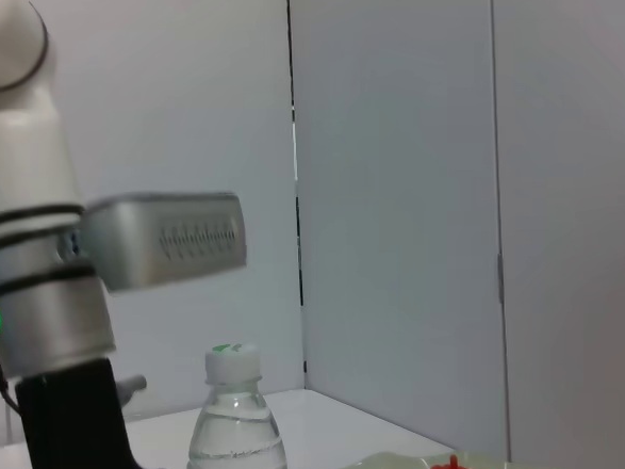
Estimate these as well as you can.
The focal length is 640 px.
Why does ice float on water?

Ice floats because it is less dense than liquid water.

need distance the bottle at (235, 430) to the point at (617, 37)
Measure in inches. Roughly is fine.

16 inches.

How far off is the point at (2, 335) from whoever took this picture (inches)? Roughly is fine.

13 inches.

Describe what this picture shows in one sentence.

Part of a white, silver and black robot device is on the left, with a clear bottle with a white cap beside it on a white surface and pale panels behind.

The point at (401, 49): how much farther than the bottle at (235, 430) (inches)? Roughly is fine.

14 inches.

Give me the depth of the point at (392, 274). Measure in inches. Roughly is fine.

31 inches.

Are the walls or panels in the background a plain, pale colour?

Yes, they are pale.

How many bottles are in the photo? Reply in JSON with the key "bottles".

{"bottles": 1}

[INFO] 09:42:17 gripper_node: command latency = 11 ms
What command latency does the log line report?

11 ms

